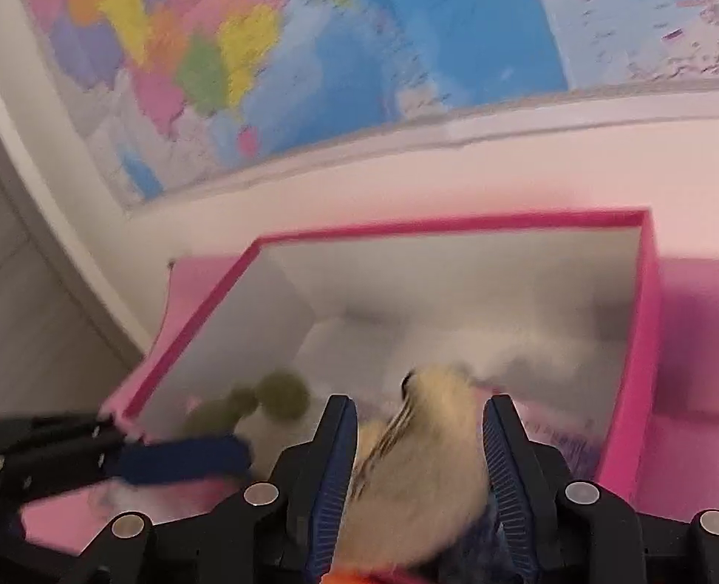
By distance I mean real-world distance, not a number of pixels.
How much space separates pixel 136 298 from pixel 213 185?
0.88 metres

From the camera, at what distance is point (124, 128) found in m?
0.52

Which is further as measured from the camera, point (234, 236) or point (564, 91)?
point (234, 236)

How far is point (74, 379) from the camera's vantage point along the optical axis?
1.27 metres

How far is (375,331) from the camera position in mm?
352

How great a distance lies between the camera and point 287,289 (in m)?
0.38

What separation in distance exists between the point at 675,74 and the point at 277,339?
333mm

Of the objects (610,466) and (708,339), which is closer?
(610,466)

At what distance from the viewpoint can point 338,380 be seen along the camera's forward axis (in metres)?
0.33

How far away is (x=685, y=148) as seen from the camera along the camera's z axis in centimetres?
16.7

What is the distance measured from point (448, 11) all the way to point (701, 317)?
207 millimetres

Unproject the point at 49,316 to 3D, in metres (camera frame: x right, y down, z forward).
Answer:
(-1.008, 0.077, 1.222)

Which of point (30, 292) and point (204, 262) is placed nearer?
point (204, 262)

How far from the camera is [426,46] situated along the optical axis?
8.58 inches

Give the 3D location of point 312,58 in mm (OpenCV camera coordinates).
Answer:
(-35, -152, 270)

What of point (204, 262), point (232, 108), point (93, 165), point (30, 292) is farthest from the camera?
point (30, 292)

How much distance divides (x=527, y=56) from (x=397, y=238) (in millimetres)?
132

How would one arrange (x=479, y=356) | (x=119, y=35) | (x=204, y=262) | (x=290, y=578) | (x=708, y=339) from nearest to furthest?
(x=290, y=578) < (x=708, y=339) < (x=479, y=356) < (x=119, y=35) < (x=204, y=262)

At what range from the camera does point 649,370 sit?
15.9cm

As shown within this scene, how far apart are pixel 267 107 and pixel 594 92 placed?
9.45 inches

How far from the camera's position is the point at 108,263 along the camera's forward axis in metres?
1.17

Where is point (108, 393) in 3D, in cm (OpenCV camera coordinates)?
(-86.5, 33.8, 136.1)

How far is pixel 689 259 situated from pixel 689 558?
0.634ft
